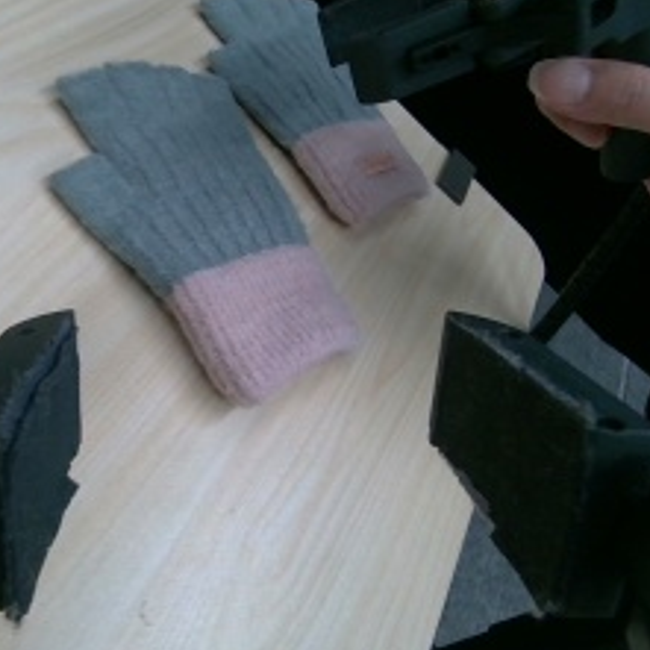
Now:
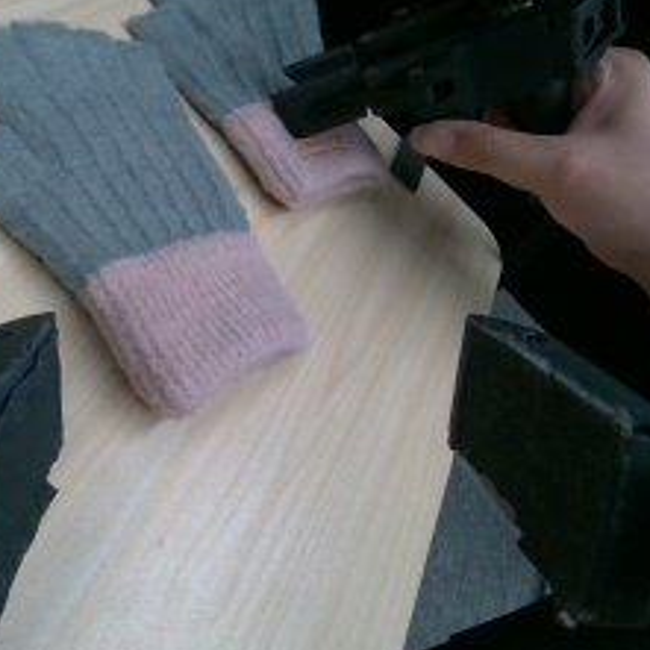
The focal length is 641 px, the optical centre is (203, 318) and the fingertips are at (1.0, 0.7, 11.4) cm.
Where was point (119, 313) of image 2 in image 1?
[200, 316]
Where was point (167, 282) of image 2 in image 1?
[239, 290]
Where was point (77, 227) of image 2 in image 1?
[164, 243]
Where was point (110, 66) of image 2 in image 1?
[187, 98]
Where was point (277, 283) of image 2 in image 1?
[333, 291]
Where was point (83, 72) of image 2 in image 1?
[165, 104]
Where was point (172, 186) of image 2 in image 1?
[242, 205]
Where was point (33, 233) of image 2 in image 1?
[128, 248]
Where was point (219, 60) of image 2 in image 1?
[286, 90]
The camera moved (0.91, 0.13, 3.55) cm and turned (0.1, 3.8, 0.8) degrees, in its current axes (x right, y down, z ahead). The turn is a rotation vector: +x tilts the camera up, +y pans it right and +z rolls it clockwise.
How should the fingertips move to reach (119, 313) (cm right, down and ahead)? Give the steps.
Match in image 1: (200, 316)
Lens distortion: small
Without the rotation = (200, 316) rotated by (-0.1, -3.8, -0.8) degrees = (157, 317)
Shift in x = 157 - 119 = 38 px
Pixels from centre = 157 - 203 = -46 px
Depth = (focal length * move right - pixels from centre * move ahead) / shift = (641 * 0.91 - (-46) * 3.55) / 38 = (583.31 - (-163.3)) / 38 = 746.61 / 38 = 19.6 cm
Right of the camera = (x - centre x) * depth / focal length = (119 - 203) * 19.6 / 641 = -2.6 cm
Down from the camera = (y - centre y) * depth / focal length = (313 - 318) * 19.6 / 641 = -0.2 cm
From the fingertips = (right, down, depth) - fingertips = (-2.6, -0.2, 19.6) - (1.0, 0.7, 11.4) = (-3.6, -0.9, 8.2) cm
Between the fingers? no
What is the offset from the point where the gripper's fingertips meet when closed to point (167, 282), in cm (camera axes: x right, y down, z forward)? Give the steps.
Match in image 1: (239, 290)
Lens distortion: small
Without the rotation = (239, 290) rotated by (-0.1, -3.8, -0.8) degrees = (196, 291)
Shift in x = 196 - 167 = 29 px
Pixels from centre = 196 - 203 = -7 px
Depth = (focal length * move right - pixels from centre * move ahead) / shift = (641 * 0.91 - (-7) * 3.55) / 29 = (583.31 - (-24.85)) / 29 = 608.16 / 29 = 21.0 cm
Right of the camera = (x - centre x) * depth / focal length = (167 - 203) * 21.0 / 641 = -1.2 cm
Down from the camera = (y - centre y) * depth / focal length = (282 - 318) * 21.0 / 641 = -1.2 cm
From the fingertips = (right, down, depth) - fingertips = (-1.2, -1.2, 21.0) - (1.0, 0.7, 11.4) = (-2.2, -1.9, 9.6) cm
Between the fingers? no
